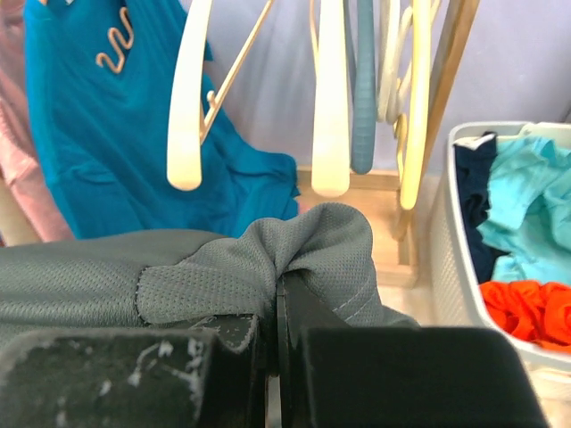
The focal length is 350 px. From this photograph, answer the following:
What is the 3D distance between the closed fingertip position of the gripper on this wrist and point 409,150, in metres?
0.13

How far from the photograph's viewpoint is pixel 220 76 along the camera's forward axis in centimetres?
71.0

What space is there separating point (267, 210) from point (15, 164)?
0.43m

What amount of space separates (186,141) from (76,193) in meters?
0.15

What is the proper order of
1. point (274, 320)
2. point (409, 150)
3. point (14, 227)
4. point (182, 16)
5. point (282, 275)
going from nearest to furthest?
point (274, 320) → point (282, 275) → point (409, 150) → point (14, 227) → point (182, 16)

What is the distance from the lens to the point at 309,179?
74.9 centimetres

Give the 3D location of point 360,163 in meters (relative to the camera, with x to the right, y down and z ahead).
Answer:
(0.054, -0.038, 0.249)

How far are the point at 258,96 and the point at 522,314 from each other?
597 mm

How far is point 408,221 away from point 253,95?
405 millimetres

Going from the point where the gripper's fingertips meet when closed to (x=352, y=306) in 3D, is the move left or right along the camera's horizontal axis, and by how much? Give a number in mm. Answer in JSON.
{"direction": "right", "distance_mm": 26}

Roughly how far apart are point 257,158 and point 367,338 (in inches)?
28.26

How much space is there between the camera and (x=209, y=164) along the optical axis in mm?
614

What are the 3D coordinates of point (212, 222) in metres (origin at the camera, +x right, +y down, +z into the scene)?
(-0.132, 0.010, 0.638)

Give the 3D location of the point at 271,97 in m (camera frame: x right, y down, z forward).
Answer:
(-0.029, -0.251, 0.733)

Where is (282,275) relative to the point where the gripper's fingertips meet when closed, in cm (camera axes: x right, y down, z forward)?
(0.3, -0.1, -3.3)

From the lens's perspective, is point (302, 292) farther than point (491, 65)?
No

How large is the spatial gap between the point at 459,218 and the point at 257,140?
1.659ft

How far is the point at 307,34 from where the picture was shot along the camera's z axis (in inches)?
24.60

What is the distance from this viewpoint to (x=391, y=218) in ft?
2.28

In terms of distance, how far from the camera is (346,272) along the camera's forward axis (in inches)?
4.47

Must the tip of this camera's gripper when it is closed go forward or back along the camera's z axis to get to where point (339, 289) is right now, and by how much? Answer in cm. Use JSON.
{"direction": "back", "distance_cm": 3.6}

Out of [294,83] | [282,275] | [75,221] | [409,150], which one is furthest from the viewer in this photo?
[294,83]

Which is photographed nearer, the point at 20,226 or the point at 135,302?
the point at 135,302

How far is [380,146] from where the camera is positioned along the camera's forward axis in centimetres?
77.9

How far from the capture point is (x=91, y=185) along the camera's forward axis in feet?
1.06

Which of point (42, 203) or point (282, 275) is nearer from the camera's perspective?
point (282, 275)

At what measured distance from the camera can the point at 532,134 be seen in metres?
0.54
